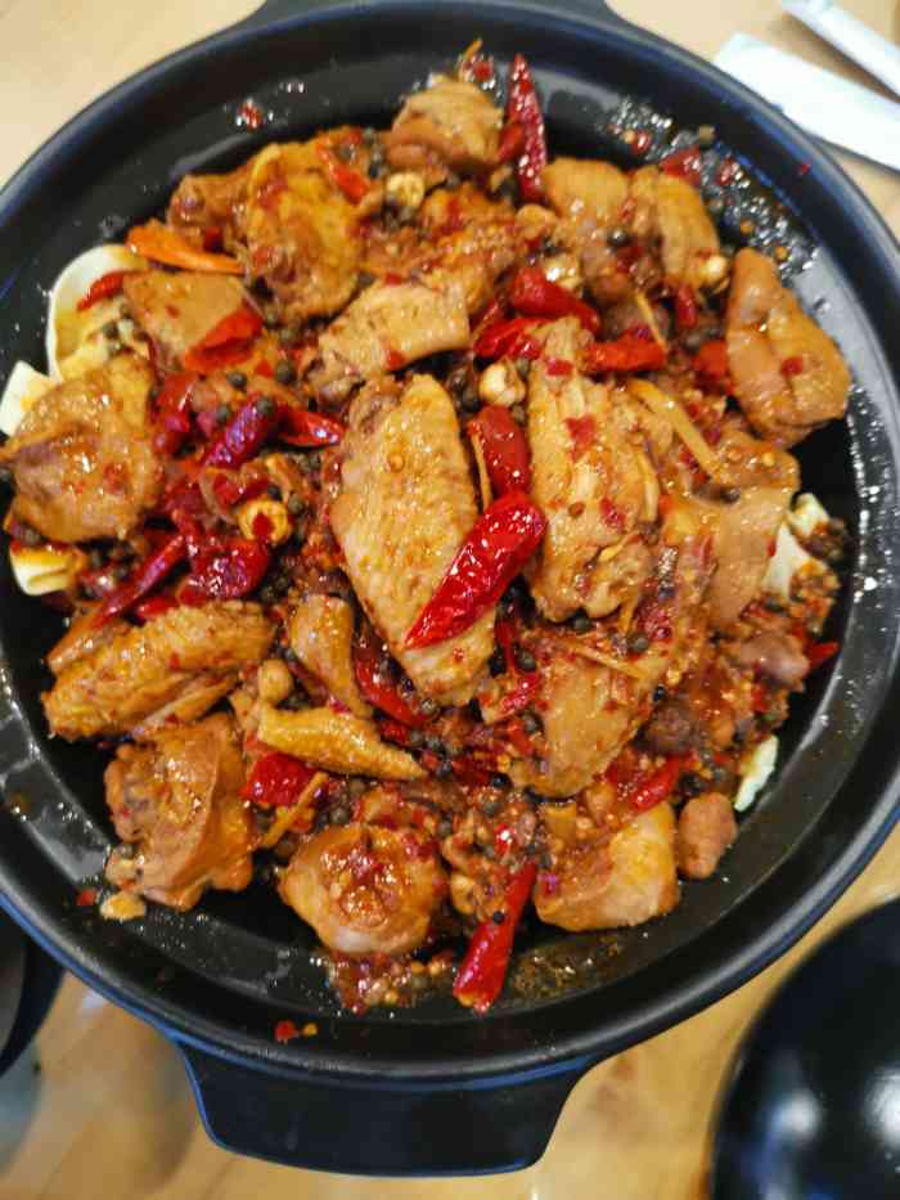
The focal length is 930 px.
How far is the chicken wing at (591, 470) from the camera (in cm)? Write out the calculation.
Edge pixels: (578, 322), (588, 616)
Physical size: about 8.9 cm
Size in the image = sqrt((588 - 578)^2 + (616 - 322)^2) = 294 px
Distance from the camera = focal length * physical size / size in the image = 930 * 8.9 / 294 = 28.2 cm
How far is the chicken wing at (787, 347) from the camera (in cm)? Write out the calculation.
Edge pixels: (739, 251), (839, 418)
Physical size: about 6.0 cm
Size in the image = sqrt((839 - 739)^2 + (418 - 251)^2) = 195 px
Distance from the camera = focal length * physical size / size in the image = 930 * 6.0 / 195 = 28.6 cm
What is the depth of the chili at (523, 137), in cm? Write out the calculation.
Edge pixels: (512, 61), (538, 197)
Physical size: about 4.5 cm
Size in the image = sqrt((538 - 512)^2 + (197 - 61)^2) = 138 px
Distance from the camera = focal length * physical size / size in the image = 930 * 4.5 / 138 = 30.3 cm
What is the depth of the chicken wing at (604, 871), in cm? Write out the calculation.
Edge pixels: (536, 914), (675, 830)
Physical size: about 4.8 cm
Size in the image = sqrt((675 - 536)^2 + (914 - 830)^2) = 162 px
Distance from the camera = focal length * physical size / size in the image = 930 * 4.8 / 162 = 27.6 cm
